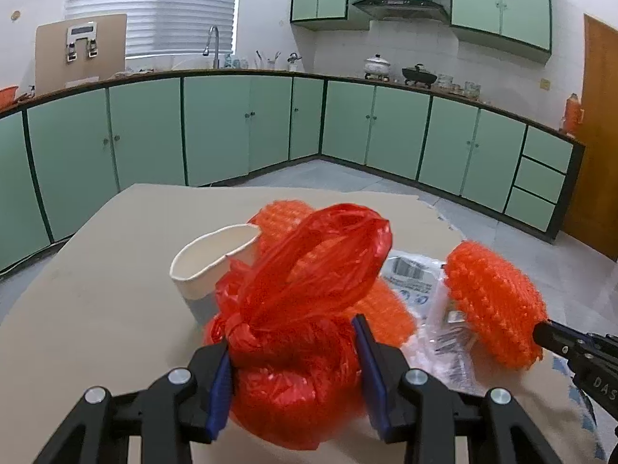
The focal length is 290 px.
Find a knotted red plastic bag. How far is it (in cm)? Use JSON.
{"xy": [282, 318], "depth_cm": 10.0}
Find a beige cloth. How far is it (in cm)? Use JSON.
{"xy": [102, 316], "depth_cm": 22.6}
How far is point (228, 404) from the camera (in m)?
0.085
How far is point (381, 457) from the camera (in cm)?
14.5
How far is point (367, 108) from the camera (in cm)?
213.6
